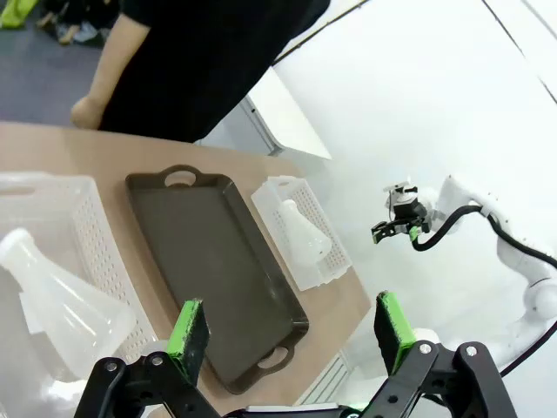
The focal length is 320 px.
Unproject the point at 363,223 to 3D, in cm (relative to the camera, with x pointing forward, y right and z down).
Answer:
(173.5, 48.0, 5.8)

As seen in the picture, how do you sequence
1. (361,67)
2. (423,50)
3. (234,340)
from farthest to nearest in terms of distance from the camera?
(361,67), (423,50), (234,340)

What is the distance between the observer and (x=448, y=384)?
0.089 m

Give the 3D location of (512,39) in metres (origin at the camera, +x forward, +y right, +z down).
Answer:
(1.238, 1.340, -0.993)

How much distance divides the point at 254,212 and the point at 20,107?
1486 mm

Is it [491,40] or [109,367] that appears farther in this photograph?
[491,40]

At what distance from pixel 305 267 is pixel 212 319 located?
0.283 meters

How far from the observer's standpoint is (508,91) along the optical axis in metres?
1.288

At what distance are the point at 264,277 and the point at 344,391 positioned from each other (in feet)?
1.812

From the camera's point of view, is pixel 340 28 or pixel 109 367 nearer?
pixel 109 367

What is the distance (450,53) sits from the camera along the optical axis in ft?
4.725

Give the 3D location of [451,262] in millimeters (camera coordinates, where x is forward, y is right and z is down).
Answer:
(1513, 933, 267)

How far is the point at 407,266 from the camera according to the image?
1623mm

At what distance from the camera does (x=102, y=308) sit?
0.284 metres

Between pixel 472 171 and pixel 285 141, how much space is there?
1027 mm

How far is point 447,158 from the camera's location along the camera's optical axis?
4.936ft

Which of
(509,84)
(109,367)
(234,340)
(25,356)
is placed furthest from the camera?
(509,84)

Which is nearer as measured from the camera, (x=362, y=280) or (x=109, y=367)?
(x=109, y=367)

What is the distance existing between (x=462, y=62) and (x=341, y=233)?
1.231m

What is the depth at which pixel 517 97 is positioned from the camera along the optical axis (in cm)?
126.5

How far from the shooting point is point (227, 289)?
21.62 inches

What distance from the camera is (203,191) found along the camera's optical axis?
2.109 ft

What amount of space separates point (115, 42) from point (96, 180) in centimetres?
29.7
